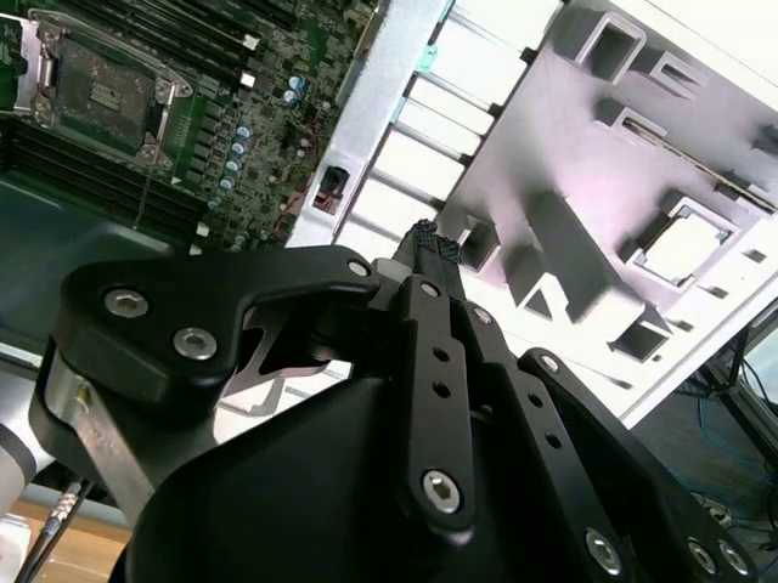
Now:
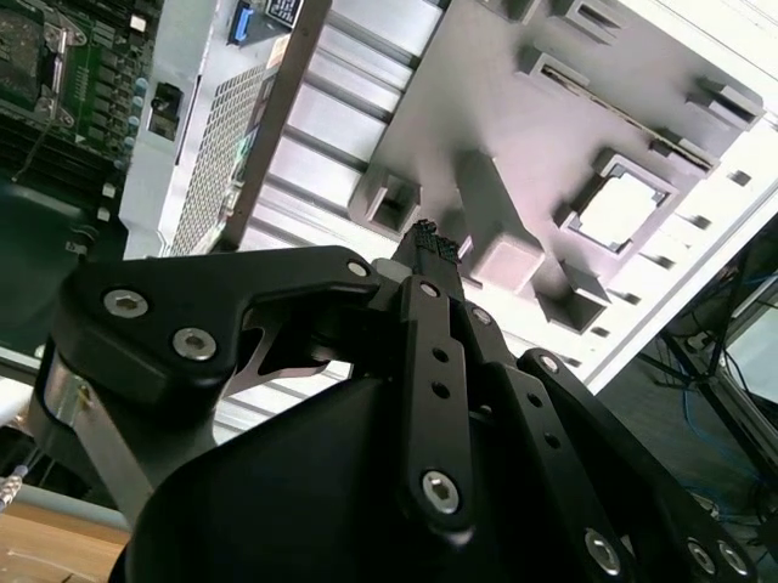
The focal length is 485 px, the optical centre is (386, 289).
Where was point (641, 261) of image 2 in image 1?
[697, 292]
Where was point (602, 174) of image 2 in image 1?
[670, 214]
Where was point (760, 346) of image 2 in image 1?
[777, 355]
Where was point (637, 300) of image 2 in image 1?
[690, 328]
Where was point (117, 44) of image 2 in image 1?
[220, 95]
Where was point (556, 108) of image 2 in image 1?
[628, 154]
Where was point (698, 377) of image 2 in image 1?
[718, 386]
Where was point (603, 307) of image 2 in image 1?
[665, 338]
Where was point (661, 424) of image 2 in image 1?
[676, 430]
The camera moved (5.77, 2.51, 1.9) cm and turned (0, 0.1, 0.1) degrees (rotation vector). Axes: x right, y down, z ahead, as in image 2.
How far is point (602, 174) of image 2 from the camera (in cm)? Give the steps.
In image 1: (670, 214)
Lens distortion: small
Without the rotation = (670, 214) rotated by (0, -0.1, -0.1) degrees = (669, 214)
Disparity in x = 669 - 602 = 67 px
Pixels from centre = 669 - 386 = 283 px
Depth = (focal length * move right - pixels from centre * move ahead) / disparity = (485 * 5.77 - 283 * 1.9) / 67 = (2798.45 - 537.7) / 67 = 2260.75 / 67 = 33.7 cm
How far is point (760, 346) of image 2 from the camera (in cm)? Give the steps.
In image 1: (777, 355)
Lens distortion: small
Without the rotation = (777, 355) rotated by (0, -0.1, -0.1) degrees = (776, 354)
Disparity in x = 776 - 760 = 16 px
Pixels from centre = 776 - 386 = 390 px
Depth = (focal length * move right - pixels from centre * move ahead) / disparity = (485 * 5.77 - 390 * 1.9) / 16 = (2798.45 - 741) / 16 = 2057.45 / 16 = 128.6 cm
